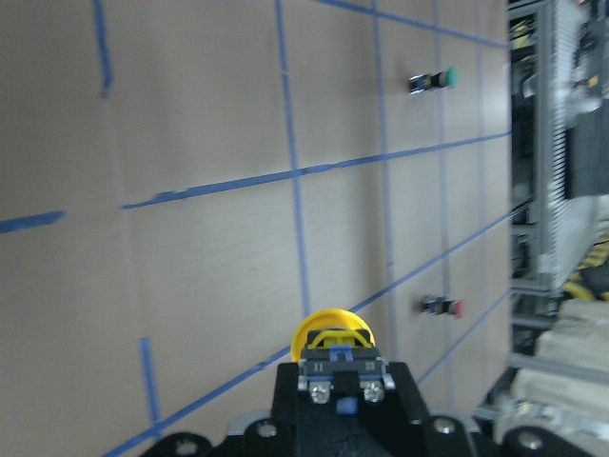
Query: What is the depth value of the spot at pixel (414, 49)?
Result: 85 cm
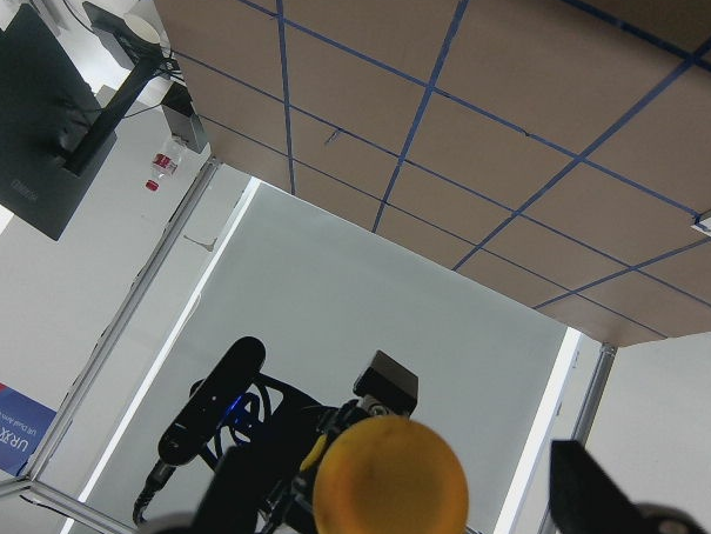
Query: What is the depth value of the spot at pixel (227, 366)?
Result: 35 cm
